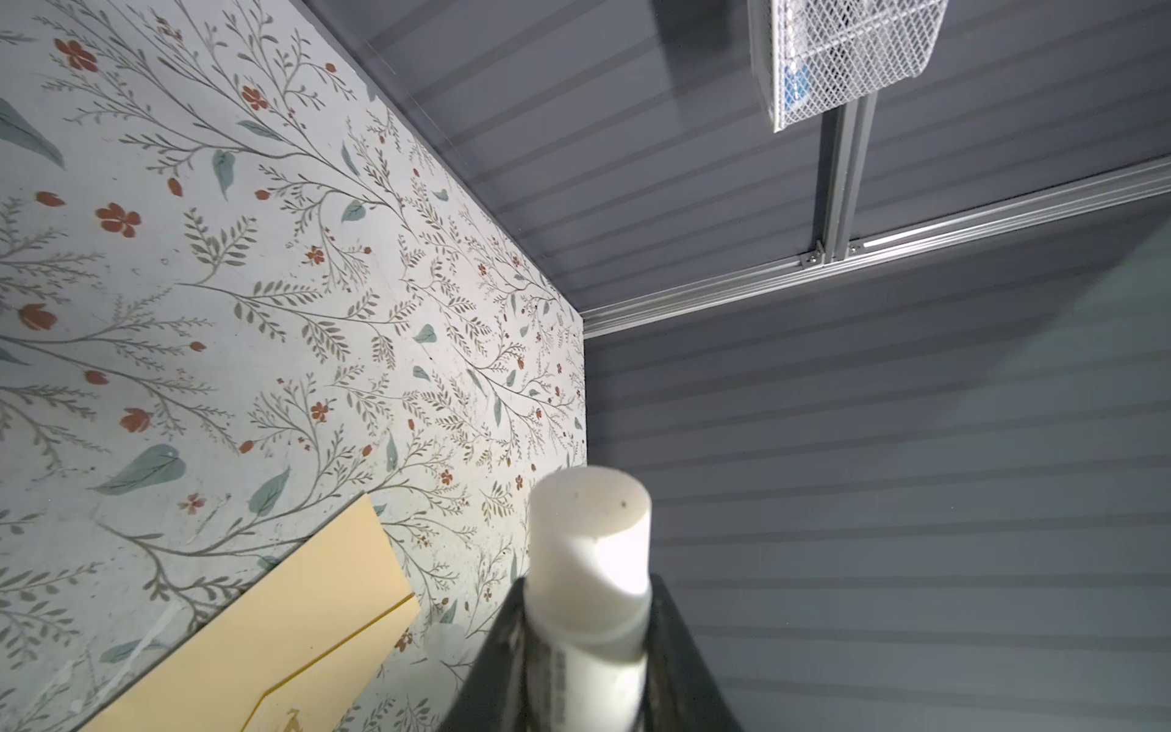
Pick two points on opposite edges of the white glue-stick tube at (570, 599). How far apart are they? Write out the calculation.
Physical size ≈ 2.3 cm
Endpoints: (524, 599), (650, 599)
Size in the image = 650 − 524 = 126 px
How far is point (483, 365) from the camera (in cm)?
49.0
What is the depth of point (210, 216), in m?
0.26
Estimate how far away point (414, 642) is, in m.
0.34
